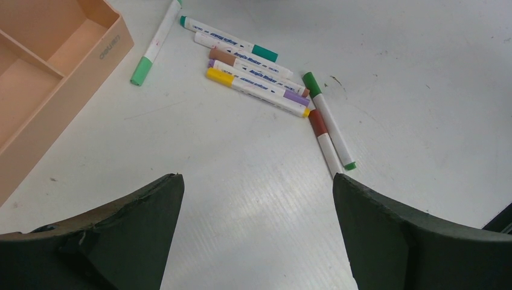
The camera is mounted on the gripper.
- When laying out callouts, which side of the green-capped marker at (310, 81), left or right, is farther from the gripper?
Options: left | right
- right
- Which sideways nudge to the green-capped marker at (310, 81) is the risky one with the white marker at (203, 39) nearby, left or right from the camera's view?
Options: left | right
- left
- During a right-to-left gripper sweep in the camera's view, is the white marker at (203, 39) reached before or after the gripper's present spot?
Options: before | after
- after
